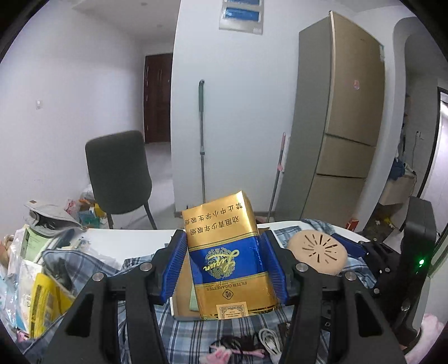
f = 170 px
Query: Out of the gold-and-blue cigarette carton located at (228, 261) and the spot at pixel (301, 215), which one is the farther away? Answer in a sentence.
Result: Between the gold-and-blue cigarette carton located at (228, 261) and the spot at pixel (301, 215), the one lying at greater depth is the spot at pixel (301, 215).
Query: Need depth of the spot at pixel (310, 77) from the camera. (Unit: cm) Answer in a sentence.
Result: The distance from the camera to the spot at pixel (310, 77) is 85.5 cm.
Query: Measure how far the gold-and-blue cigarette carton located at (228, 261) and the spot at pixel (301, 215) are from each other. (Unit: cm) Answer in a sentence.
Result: In the real scene, the gold-and-blue cigarette carton located at (228, 261) and the spot at pixel (301, 215) are separated by 114.8 cm, point to point.
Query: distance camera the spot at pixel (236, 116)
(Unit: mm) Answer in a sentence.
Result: In this image, the depth of the spot at pixel (236, 116) is roughly 1199 mm.
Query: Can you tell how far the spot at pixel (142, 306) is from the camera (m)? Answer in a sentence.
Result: The distance between the lens and the spot at pixel (142, 306) is 0.050 m.
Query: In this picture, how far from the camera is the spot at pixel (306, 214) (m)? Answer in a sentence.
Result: In camera coordinates, the spot at pixel (306, 214) has a depth of 1.085 m.
